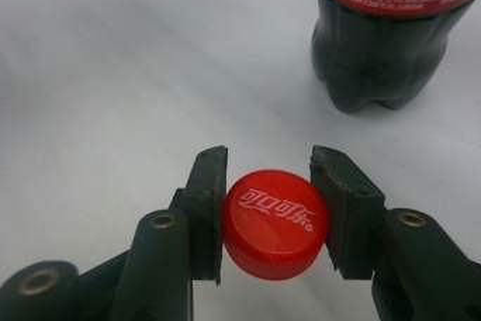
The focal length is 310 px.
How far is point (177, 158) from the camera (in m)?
0.17
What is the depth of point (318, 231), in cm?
8.0
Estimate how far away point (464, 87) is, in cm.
16.4
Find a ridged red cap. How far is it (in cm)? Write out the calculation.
Location: (276, 223)
Endpoints: (275, 169), (275, 280)
Apparent span = 280 − 169 = 111 px
Real span ≈ 3.0 cm
Depth = focal length × real span / apparent span = 310 × 3.0 / 111 = 8.4 cm
